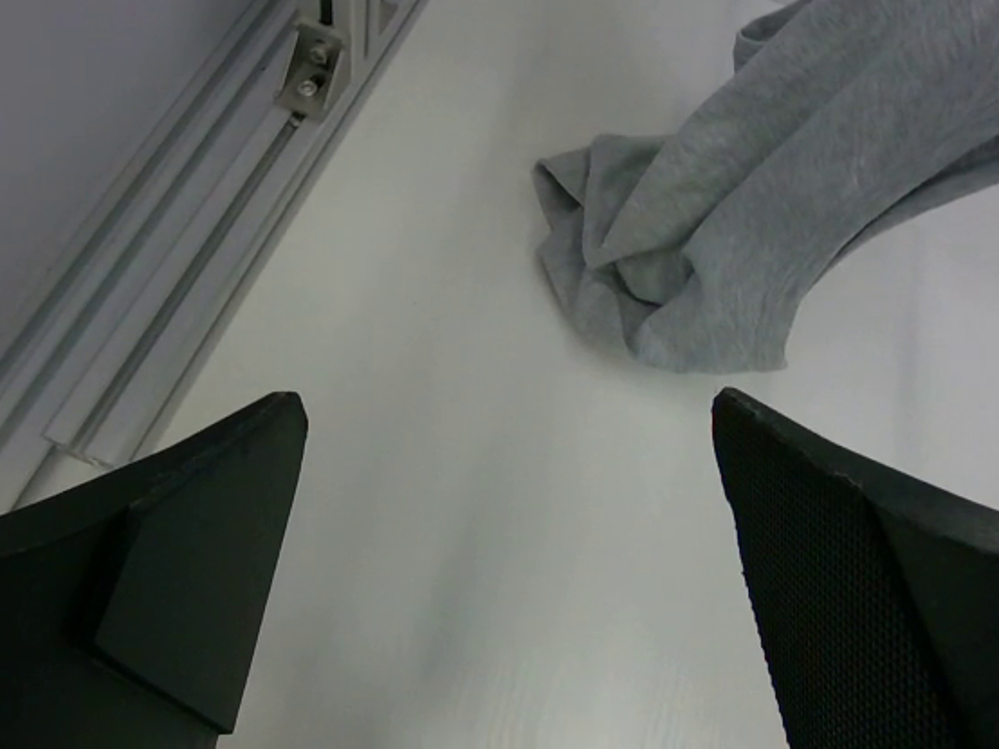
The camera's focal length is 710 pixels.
Along the tool's pointing axis, how far past the tip is the grey garment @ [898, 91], in inches? Something like 7 inches.
Side offset from my fingertips to the grey garment, in inches? About 6 inches right, I think.
